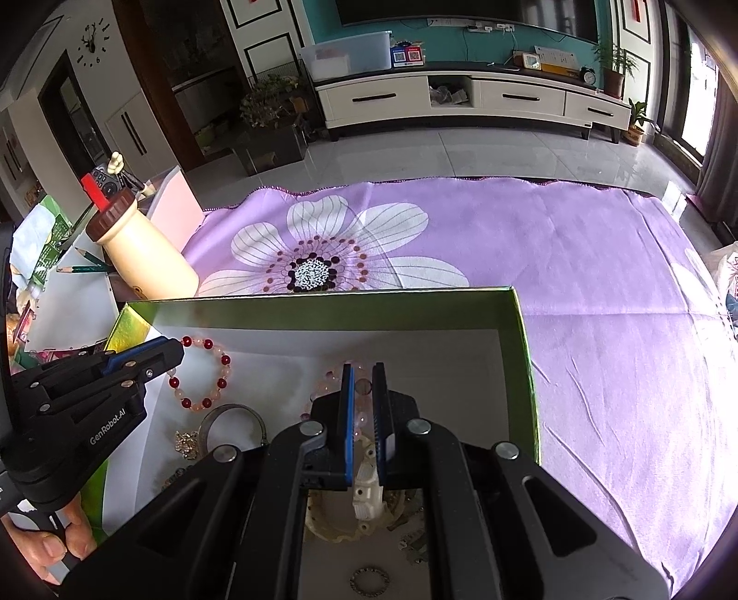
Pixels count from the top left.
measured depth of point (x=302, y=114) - 1391 mm.
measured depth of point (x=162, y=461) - 161 mm.
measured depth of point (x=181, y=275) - 255 mm.
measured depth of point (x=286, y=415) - 175 mm.
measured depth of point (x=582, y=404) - 138 mm.
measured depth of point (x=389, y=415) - 82 mm.
